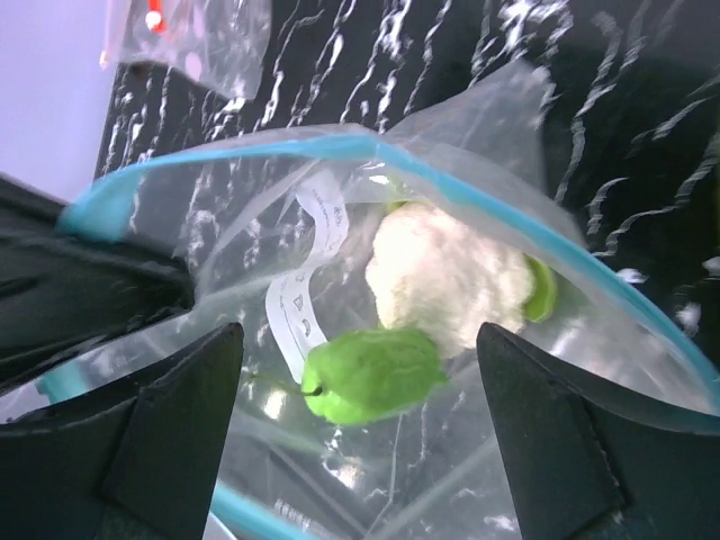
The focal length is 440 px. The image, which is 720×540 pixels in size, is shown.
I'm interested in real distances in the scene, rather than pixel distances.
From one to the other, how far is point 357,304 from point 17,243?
0.318m

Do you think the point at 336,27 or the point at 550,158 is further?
the point at 336,27

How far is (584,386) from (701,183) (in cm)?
25.0

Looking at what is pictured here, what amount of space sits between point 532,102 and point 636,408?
0.947 ft

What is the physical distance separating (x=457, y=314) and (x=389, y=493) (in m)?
0.212

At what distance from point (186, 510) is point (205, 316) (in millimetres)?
429

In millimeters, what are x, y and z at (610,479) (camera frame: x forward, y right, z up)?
(71, 40, -34)

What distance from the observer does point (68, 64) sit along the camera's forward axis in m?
0.579

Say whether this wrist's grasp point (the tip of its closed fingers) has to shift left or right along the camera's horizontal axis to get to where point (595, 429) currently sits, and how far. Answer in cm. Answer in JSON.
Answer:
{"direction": "right", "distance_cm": 4.2}

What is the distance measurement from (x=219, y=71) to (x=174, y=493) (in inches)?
15.10

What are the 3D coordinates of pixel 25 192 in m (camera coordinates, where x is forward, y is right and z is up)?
(0.102, -0.079, 0.019)

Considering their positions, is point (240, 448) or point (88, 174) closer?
point (240, 448)

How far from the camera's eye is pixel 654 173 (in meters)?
0.278

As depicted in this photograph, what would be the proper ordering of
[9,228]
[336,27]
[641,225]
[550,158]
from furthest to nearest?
[336,27] → [550,158] → [641,225] → [9,228]

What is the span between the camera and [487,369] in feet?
0.461

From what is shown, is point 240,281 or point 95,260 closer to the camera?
point 95,260

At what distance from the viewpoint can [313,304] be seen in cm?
42.7

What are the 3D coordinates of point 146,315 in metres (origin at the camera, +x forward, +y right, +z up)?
(0.117, -0.058, -0.011)

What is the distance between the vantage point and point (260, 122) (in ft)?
1.480

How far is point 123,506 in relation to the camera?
76 millimetres

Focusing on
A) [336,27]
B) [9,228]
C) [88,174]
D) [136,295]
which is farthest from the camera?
[88,174]

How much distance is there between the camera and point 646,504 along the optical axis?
0.209 feet

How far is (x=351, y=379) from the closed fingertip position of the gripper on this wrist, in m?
0.099

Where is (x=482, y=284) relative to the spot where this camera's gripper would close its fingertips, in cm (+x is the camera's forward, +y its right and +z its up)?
(12.3, 7.4, 1.4)

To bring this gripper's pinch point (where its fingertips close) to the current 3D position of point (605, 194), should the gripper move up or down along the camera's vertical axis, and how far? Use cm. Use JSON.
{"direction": "up", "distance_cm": 7.3}

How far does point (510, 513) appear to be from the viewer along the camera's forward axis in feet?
1.111

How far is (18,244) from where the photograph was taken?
0.091 metres
